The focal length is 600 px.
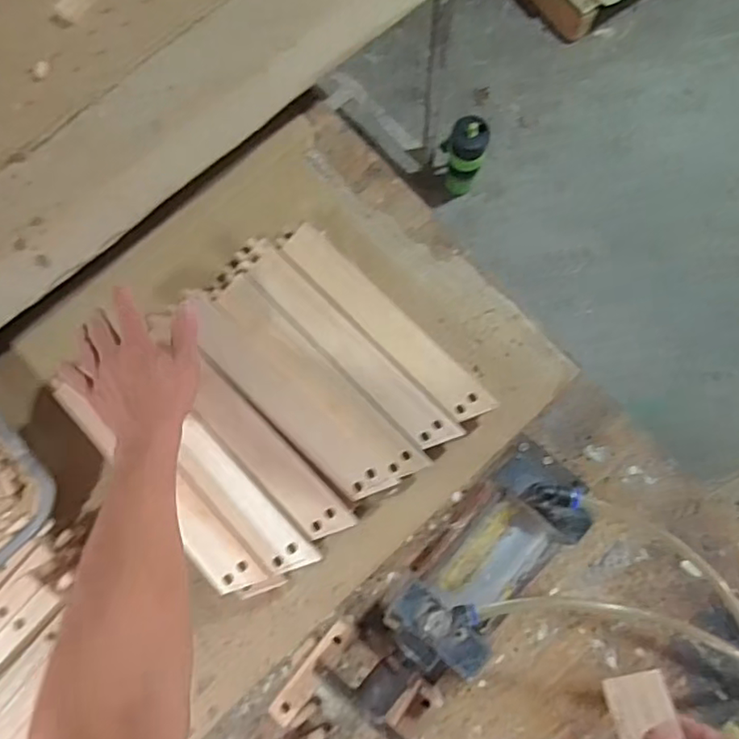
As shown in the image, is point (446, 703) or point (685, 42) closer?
point (446, 703)

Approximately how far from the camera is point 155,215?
26.90 inches

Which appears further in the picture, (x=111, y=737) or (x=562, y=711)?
(x=562, y=711)

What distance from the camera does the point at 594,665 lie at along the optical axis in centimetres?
60.2

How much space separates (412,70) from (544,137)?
387 millimetres

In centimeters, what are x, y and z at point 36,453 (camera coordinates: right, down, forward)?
(-34.3, 8.6, 61.9)

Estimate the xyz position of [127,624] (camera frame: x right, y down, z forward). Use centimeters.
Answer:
(-14.8, 15.6, 36.8)

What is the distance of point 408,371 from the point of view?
24.54 inches

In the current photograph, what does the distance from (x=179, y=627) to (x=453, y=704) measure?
13.32 inches

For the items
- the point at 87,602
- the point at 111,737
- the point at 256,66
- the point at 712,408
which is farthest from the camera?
the point at 712,408

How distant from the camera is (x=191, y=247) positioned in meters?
0.695

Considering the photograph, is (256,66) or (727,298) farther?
(727,298)

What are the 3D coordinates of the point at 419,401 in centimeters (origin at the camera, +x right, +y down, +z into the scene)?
(5.2, 3.3, 61.7)

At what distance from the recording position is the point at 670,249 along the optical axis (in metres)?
1.424

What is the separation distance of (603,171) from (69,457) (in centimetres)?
123.3

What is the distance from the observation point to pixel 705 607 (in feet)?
1.986

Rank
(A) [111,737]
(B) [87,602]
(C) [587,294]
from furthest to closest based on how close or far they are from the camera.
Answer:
1. (C) [587,294]
2. (B) [87,602]
3. (A) [111,737]

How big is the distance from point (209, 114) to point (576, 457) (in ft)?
1.792

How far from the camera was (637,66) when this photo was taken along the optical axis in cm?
141.4

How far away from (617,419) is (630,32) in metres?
1.235

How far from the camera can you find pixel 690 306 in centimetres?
140.6

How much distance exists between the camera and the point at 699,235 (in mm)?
1401

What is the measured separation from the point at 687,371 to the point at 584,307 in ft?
0.826
